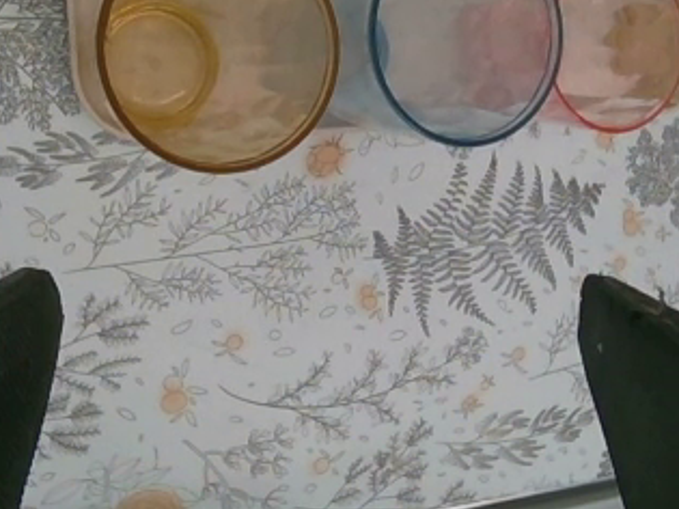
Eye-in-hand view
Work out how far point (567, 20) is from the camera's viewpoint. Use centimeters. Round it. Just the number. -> 46
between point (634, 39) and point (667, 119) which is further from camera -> point (667, 119)
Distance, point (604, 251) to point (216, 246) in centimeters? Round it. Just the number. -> 25
